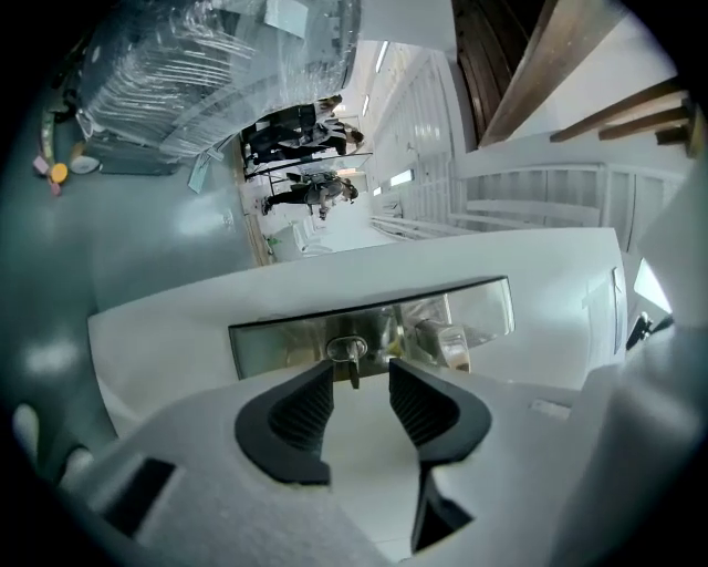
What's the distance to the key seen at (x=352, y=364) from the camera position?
about 5.5 in
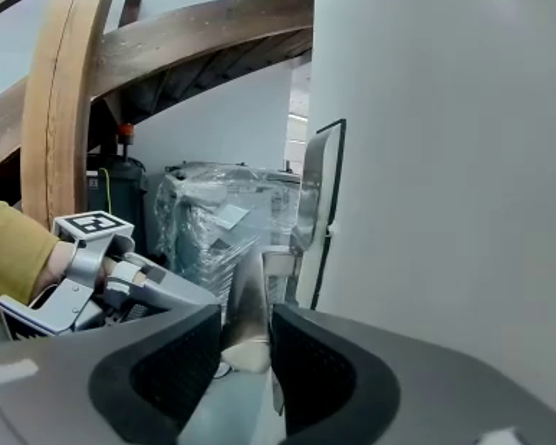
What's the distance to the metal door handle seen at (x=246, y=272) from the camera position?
about 5.4 in
